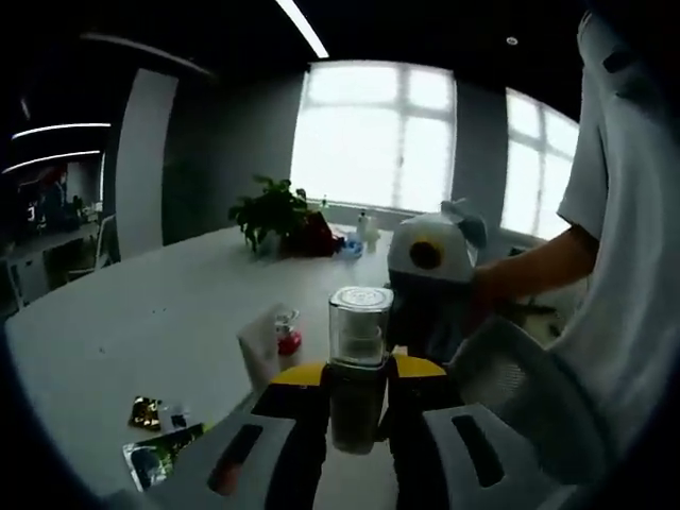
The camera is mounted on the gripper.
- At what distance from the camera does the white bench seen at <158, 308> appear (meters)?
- 0.44 m
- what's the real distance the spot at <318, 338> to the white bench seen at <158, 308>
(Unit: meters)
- 0.44 m
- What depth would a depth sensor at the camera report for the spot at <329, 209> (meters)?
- 2.46 m
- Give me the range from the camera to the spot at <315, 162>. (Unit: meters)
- 2.34 m
